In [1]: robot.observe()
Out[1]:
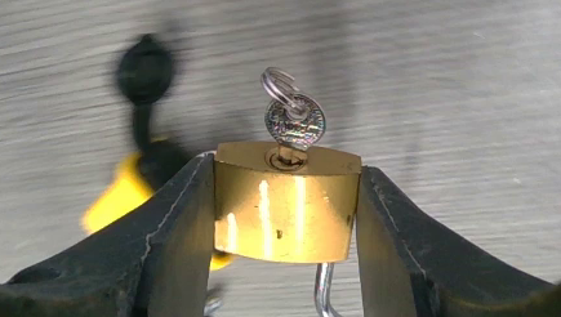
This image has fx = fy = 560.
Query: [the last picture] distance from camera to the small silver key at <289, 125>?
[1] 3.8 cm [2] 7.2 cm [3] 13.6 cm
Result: 3
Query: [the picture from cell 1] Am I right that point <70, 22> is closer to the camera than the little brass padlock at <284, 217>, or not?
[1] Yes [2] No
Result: 2
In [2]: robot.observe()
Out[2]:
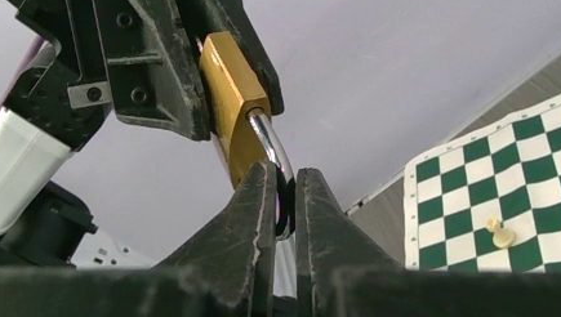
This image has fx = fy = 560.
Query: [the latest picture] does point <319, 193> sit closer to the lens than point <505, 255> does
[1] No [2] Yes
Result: 2
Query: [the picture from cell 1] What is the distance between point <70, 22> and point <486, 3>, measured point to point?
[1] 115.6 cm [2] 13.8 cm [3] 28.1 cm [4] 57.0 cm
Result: 2
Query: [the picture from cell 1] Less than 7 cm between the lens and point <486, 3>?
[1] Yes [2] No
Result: 2
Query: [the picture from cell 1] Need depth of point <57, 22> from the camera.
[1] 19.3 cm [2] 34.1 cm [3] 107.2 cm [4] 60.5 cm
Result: 1
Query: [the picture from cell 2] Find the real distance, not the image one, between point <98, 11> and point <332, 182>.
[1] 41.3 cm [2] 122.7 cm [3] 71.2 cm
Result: 3
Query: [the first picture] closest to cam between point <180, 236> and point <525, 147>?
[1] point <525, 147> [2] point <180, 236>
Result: 2
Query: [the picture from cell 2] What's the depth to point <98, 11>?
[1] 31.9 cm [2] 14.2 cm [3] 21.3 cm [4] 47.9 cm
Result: 3
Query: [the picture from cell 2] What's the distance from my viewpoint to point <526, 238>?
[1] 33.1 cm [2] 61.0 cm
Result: 2
